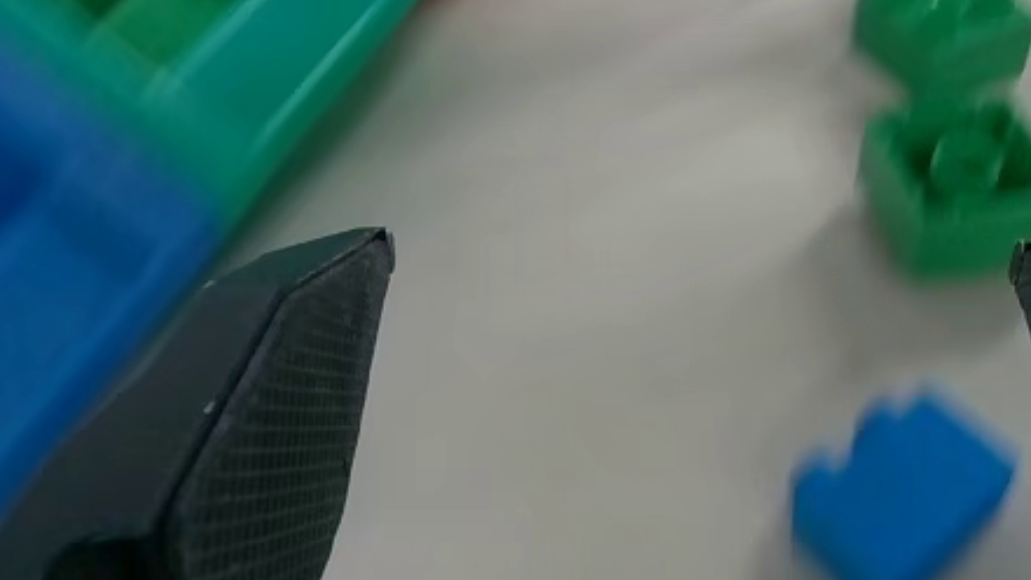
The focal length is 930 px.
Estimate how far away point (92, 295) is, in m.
0.15
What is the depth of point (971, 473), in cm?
14.3
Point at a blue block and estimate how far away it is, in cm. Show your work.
Pixel: (903, 499)
Endpoints: (822, 570), (971, 421)
Size in the image = sqrt((971 - 822)^2 + (570 - 421)^2) = 211 px
Physical size: about 3.4 cm
Depth = focal length * physical size / size in the image = 930 * 3.4 / 211 = 15.0 cm
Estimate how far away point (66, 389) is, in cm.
14.3
